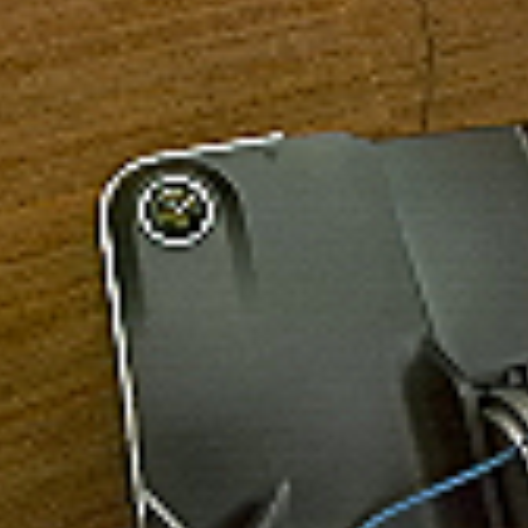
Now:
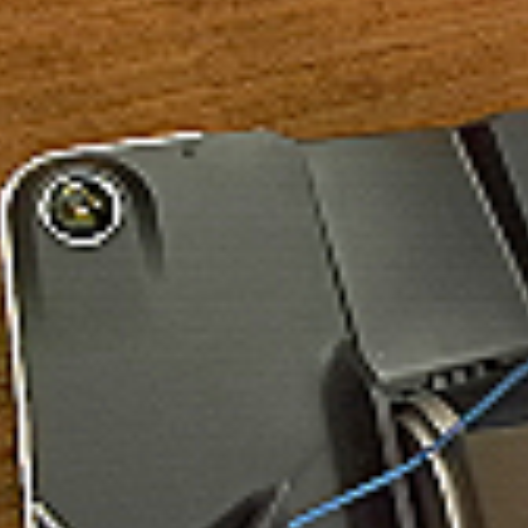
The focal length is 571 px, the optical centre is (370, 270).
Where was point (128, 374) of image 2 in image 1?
[223, 369]
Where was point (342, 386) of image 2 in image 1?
[425, 382]
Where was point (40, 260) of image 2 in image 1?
[140, 260]
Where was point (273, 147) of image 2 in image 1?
[348, 148]
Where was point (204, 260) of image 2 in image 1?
[289, 260]
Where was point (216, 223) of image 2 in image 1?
[300, 224]
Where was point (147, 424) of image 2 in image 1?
[242, 417]
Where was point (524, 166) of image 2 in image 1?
out of view
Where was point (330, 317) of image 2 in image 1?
[410, 314]
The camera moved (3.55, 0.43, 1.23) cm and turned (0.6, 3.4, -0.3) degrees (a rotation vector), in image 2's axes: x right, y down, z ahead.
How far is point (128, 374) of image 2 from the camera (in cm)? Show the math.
Same point in image 1: (223, 369)
Lens distortion: small
Without the rotation = (223, 369) rotated by (-0.6, -3.4, 0.3) degrees = (185, 376)
Shift in x = 185 - 128 = 57 px
Pixels from centre = 185 - 370 = -185 px
Depth = (focal length * move right - pixels from centre * move ahead) / shift = (571 * 3.55 - (-185) * 1.23) / 57 = (2027.05 - (-227.55)) / 57 = 2254.6 / 57 = 39.6 cm
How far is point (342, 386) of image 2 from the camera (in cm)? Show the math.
Same point in image 1: (425, 382)
Lens distortion: small
Without the rotation = (425, 382) rotated by (-0.6, -3.4, 0.3) degrees = (390, 388)
Shift in x = 390 - 342 = 48 px
Pixels from centre = 390 - 370 = 20 px
Depth = (focal length * move right - pixels from centre * move ahead) / shift = (571 * 3.55 - 20 * 1.23) / 48 = (2027.05 - 24.6) / 48 = 2002.45 / 48 = 41.7 cm
